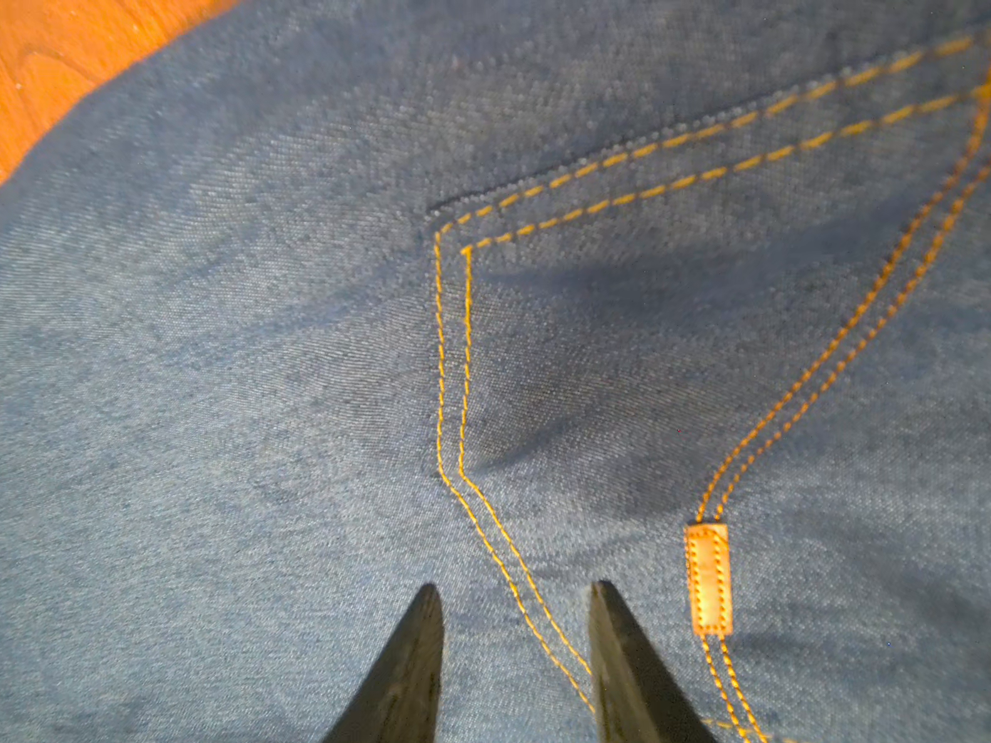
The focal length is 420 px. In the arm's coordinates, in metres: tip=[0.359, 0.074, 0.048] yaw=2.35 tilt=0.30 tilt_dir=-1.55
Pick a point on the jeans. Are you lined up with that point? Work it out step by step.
Jeans: at (621, 215)
Spot straight below the gripper: (533, 528)
Error right in the picture ≈ 0.019 m
Error up in the picture ≈ 0.079 m
Picture right, in the arm's axes = (cos(yaw), sin(yaw)) = (cos(2.35), sin(2.35)) = (-0.703, 0.711)
Picture up, in the arm's axes = (-sin(yaw), cos(yaw)) = (-0.711, -0.703)
Move = error right × picture right + error up × picture up = 0.019 × (-0.703, 0.711) + 0.079 × (-0.711, -0.703) = (-0.070, -0.042) m
Goal = tip + move = (0.359, 0.074) + (-0.070, -0.042) = (0.289, 0.032) m
Length of the move = √((-0.070)² + (-0.042)²) = 0.082 m
Lined up (within 0.02 m)? 0.082 ≥ 0.02, so no
